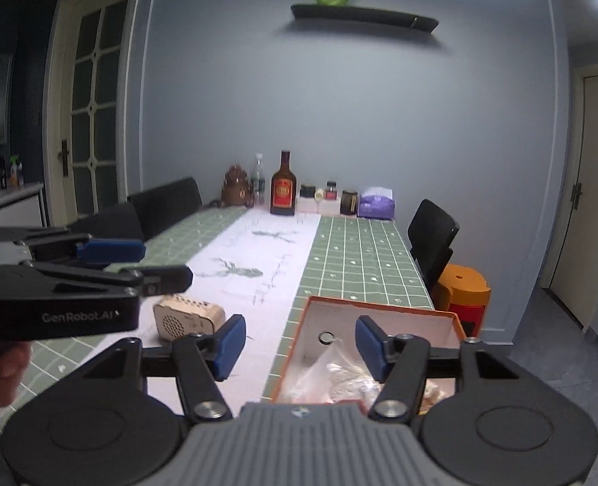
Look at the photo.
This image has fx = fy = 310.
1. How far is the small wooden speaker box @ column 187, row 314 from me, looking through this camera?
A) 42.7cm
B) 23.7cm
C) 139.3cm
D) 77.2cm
A
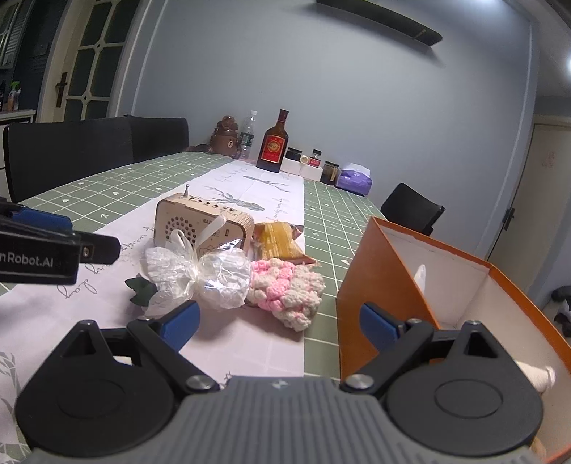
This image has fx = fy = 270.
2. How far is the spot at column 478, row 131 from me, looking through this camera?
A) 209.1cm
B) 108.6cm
B
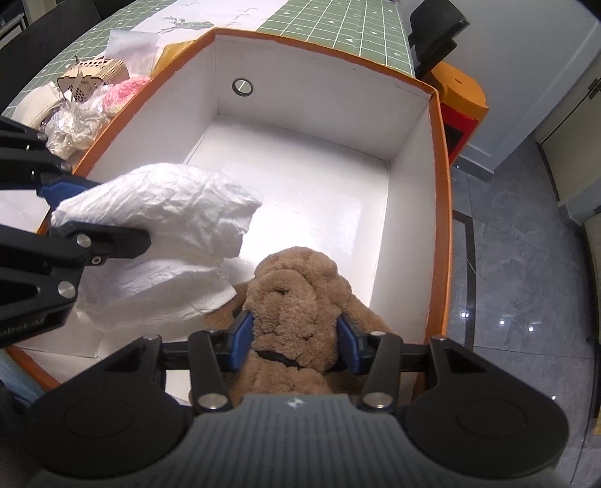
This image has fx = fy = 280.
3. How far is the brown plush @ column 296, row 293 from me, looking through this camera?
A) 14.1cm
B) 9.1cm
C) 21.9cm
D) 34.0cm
A
